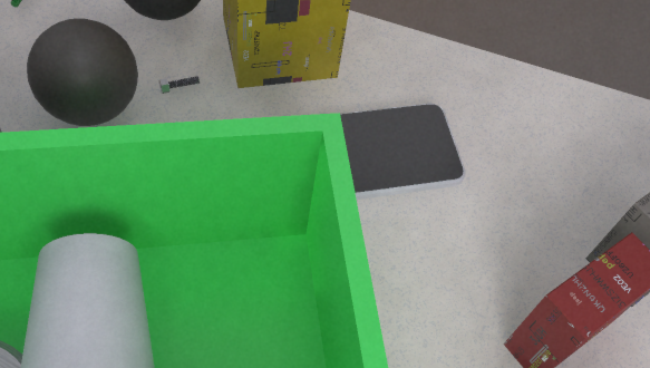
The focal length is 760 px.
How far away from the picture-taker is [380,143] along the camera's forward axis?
1.773 feet

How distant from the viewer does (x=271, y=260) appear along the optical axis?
49.0 centimetres

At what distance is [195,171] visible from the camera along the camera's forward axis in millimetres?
419

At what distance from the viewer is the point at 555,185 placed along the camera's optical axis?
0.546 m

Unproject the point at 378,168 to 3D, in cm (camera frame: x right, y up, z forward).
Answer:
(3.7, 1.0, 52.9)

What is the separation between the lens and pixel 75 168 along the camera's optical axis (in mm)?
400

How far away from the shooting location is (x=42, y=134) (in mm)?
385

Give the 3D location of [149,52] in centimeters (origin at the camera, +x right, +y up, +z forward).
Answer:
(-13.1, 9.8, 57.4)

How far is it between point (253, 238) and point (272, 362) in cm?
8.5

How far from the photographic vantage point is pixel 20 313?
45.5 cm

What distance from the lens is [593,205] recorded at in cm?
54.0

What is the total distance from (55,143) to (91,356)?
10.7 centimetres

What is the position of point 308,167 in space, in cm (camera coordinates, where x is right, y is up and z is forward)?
(-0.9, 0.9, 43.2)

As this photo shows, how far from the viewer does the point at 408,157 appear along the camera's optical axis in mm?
536
